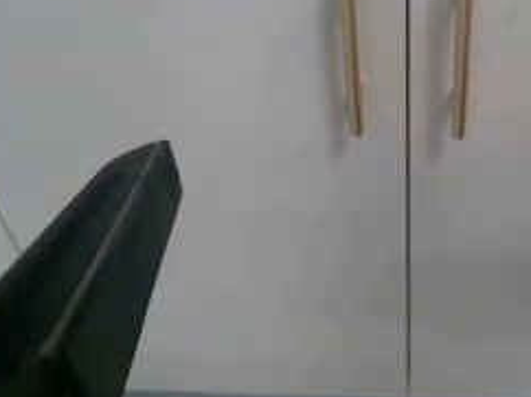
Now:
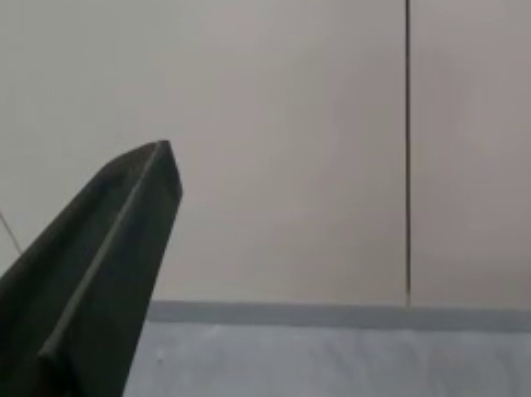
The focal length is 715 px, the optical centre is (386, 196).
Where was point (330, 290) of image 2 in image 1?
[340, 385]
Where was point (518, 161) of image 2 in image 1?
[499, 296]
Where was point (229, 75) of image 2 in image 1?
[260, 235]
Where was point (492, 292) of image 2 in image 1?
[479, 387]
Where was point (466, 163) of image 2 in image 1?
[455, 297]
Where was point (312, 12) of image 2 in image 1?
[330, 195]
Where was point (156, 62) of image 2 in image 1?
[201, 226]
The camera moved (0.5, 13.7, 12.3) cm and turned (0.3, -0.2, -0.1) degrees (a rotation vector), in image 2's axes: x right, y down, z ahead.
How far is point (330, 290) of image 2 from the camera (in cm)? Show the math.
Same point in image 1: (340, 385)
Lens distortion: small
Without the rotation = (340, 385) rotated by (-0.3, 0.2, 0.1) degrees = (342, 389)
Disparity in y = 389 - 290 = 99 px
Pixels from centre = 389 - 196 = 193 px
Depth = (focal length * move down - pixels from centre * move ahead) / disparity = (715 * 13.7 - 193 * 12.3) / 99 = (9795.5 - 2373.9) / 99 = 7421.6 / 99 = 75.0 cm
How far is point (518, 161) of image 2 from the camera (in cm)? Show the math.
Same point in image 1: (499, 296)
Lens distortion: small
Without the rotation = (499, 296) rotated by (-0.3, 0.2, 0.1) degrees = (501, 300)
Disparity in y = 300 - 161 = 139 px
Pixels from centre = 300 - 196 = 104 px
Depth = (focal length * move down - pixels from centre * move ahead) / disparity = (715 * 13.7 - 104 * 12.3) / 139 = (9795.5 - 1279.2) / 139 = 8516.3 / 139 = 61.3 cm
